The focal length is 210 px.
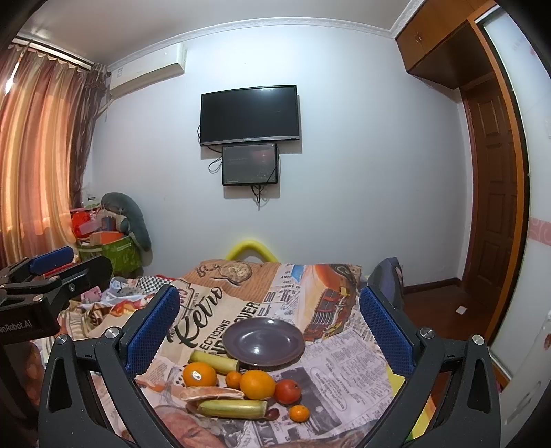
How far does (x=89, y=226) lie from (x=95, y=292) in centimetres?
77.9

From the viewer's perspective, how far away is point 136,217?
1505 millimetres

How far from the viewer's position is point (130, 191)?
1.594 metres

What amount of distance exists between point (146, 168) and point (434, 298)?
2.805 m

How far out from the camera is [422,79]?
122.4cm

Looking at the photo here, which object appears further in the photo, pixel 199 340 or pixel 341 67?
pixel 341 67

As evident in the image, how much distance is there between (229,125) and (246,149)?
8.79 inches

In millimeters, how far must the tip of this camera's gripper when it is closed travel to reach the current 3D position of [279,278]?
683

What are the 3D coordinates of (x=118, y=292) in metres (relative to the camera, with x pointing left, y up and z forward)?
(0.639, -0.270, 0.711)

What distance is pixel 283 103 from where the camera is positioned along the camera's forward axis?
1339 millimetres

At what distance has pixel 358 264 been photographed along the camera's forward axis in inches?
62.31

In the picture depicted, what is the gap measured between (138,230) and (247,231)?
91.9cm

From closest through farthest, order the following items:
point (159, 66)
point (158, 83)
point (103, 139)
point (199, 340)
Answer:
point (199, 340) → point (159, 66) → point (158, 83) → point (103, 139)

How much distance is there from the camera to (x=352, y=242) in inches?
61.20

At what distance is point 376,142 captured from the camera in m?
1.403

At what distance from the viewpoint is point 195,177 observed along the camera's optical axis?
1.547 metres

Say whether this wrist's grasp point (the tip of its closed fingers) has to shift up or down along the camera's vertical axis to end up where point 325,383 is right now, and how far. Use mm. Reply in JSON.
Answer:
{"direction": "down", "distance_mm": 267}

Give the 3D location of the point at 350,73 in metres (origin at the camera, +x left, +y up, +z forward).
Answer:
(-0.656, 1.254, 1.303)

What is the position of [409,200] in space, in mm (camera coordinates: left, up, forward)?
(-1147, 232, 1460)

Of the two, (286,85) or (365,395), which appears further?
(286,85)

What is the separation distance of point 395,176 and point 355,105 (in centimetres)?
64.2

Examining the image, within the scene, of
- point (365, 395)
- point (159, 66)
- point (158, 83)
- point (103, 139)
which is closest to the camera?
point (365, 395)

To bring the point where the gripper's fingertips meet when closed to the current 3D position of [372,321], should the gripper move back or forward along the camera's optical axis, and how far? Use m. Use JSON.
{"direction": "back", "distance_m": 0.033}

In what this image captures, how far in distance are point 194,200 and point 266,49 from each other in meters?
1.411

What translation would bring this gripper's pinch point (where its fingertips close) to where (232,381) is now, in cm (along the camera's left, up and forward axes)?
(7.0, -24.7, 18.8)

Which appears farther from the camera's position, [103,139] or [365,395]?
[103,139]

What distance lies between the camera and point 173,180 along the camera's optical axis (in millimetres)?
1559
